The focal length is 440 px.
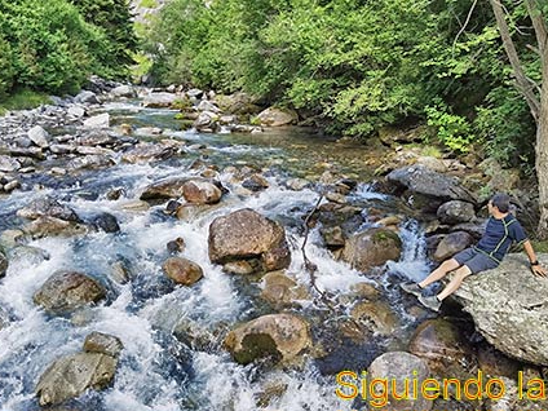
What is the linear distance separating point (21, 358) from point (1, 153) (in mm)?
9657

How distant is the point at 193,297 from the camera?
21.3 ft

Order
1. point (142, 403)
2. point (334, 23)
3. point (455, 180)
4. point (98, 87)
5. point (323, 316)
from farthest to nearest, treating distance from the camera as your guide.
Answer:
point (98, 87) → point (334, 23) → point (455, 180) → point (323, 316) → point (142, 403)

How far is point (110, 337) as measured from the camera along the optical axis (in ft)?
17.0

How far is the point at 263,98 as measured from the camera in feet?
77.3

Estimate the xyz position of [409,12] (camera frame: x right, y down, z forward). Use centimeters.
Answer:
(413, -599, 1416)

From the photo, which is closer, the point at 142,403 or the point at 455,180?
the point at 142,403

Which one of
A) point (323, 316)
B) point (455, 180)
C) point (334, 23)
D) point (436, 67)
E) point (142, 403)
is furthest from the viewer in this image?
point (334, 23)

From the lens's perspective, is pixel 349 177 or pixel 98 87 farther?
pixel 98 87

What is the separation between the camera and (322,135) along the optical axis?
18.0 metres

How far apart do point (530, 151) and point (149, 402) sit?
8.87 m

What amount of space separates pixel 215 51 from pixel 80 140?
18356mm

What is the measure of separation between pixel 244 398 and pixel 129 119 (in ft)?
58.0

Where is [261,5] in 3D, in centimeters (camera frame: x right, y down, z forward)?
(-70, -1057, 2331)

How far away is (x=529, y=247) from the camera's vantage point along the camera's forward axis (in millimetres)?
5345

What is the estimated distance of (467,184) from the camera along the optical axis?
34.7 ft

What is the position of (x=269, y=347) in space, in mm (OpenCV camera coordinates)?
(-67, 1723, 5376)

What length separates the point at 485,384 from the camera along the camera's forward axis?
5014 mm

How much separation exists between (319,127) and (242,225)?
493 inches

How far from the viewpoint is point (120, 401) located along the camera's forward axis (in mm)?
4587

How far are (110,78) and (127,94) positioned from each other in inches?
253

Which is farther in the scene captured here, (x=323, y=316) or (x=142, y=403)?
(x=323, y=316)

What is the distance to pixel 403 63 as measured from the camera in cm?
1473
